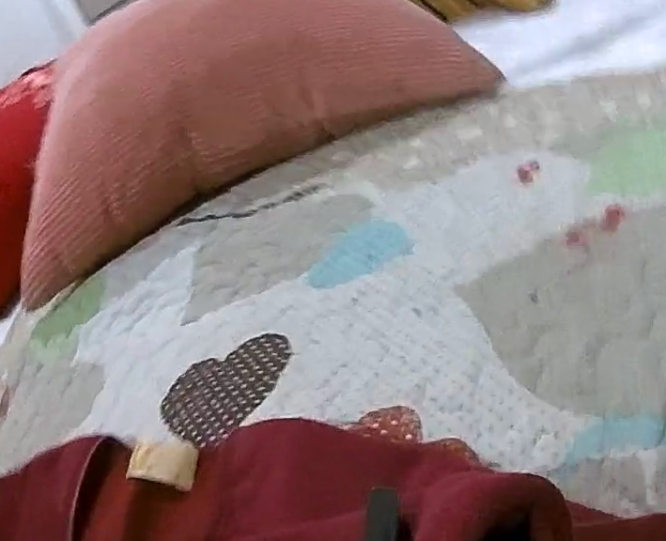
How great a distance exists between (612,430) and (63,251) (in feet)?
1.309

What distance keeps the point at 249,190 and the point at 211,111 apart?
68 millimetres

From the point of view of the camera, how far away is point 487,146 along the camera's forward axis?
36.5 centimetres

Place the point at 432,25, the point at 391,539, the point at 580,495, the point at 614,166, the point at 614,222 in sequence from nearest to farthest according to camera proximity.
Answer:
the point at 391,539 < the point at 580,495 < the point at 614,222 < the point at 614,166 < the point at 432,25

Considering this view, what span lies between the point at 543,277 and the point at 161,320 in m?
0.244

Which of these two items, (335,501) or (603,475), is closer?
(603,475)

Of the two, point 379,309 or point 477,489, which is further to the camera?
point 379,309

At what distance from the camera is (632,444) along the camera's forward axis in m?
0.165

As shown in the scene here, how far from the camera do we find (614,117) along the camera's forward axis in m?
0.332

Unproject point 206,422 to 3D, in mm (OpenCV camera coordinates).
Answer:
(-63, 71, 270)

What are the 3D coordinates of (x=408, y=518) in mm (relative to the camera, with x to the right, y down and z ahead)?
(13, 44, 96)

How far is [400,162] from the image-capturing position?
0.388m

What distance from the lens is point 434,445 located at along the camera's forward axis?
0.194 meters

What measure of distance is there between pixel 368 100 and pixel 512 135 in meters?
0.119

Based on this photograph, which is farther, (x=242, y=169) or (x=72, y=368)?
(x=242, y=169)

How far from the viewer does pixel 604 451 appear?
0.169m

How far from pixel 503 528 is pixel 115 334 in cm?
34.7

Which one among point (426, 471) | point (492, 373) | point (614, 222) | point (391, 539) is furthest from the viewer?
point (614, 222)

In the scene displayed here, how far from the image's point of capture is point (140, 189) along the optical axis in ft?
1.394

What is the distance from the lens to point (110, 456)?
0.892ft

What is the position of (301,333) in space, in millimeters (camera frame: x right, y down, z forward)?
(-16, 32, 291)

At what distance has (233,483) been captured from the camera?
215 millimetres

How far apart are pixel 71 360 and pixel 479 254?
294mm
